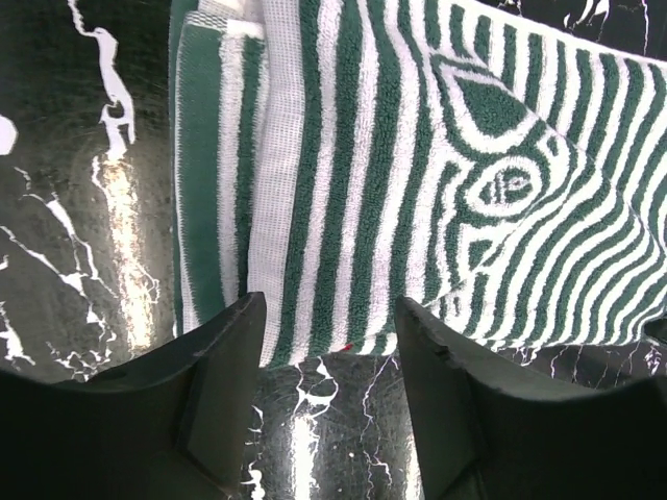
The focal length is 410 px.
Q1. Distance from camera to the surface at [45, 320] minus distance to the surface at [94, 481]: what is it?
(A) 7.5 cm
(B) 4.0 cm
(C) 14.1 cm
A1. (C)

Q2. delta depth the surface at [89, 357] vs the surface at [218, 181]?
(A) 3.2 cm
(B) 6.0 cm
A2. (A)

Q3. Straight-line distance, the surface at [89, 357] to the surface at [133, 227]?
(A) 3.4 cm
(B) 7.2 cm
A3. (B)

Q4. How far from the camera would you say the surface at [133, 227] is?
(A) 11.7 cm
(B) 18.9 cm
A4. (B)

